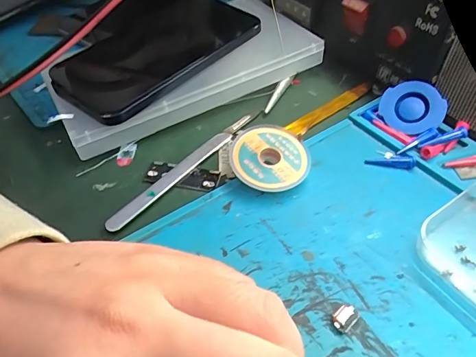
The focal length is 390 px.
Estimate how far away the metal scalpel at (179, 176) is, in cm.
23.8
